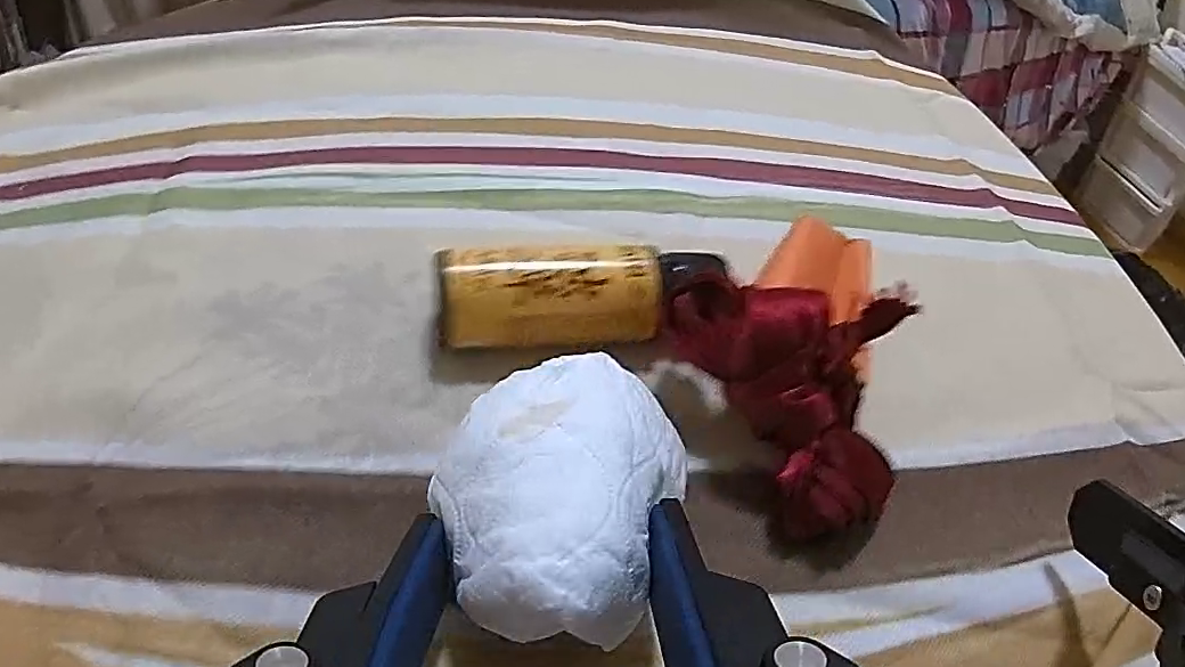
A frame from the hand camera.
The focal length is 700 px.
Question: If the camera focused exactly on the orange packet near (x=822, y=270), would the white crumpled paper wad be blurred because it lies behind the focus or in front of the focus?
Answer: in front of the focus

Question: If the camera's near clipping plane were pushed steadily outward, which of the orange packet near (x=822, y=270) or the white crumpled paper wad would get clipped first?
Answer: the white crumpled paper wad

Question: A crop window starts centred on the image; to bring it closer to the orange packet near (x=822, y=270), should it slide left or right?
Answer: right

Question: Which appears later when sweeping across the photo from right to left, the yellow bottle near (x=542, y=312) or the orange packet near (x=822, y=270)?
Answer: the yellow bottle

